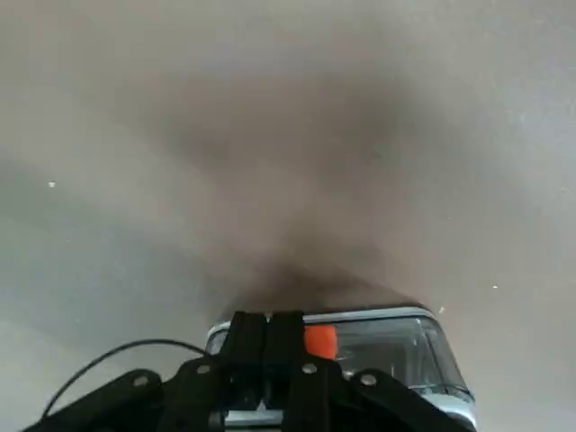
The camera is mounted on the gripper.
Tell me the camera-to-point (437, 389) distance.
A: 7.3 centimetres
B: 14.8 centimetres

B

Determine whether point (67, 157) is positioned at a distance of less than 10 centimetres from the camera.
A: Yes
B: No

B

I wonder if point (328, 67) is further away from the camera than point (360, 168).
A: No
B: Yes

A

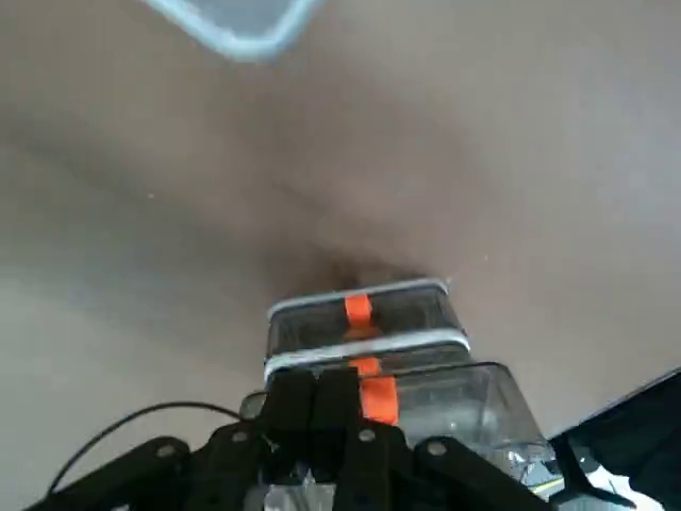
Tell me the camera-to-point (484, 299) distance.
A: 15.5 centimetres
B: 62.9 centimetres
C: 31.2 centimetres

C

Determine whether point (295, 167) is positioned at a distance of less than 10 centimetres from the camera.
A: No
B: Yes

A

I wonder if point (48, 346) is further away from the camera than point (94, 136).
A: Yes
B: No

A

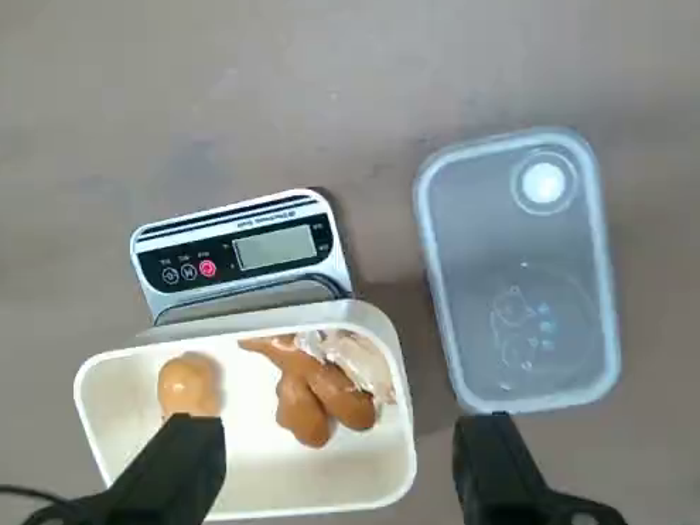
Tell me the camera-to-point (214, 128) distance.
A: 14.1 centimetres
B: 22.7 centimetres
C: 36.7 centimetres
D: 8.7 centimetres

C

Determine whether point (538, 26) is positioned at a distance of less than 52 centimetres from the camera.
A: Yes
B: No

A

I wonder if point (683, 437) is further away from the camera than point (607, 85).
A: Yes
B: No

A

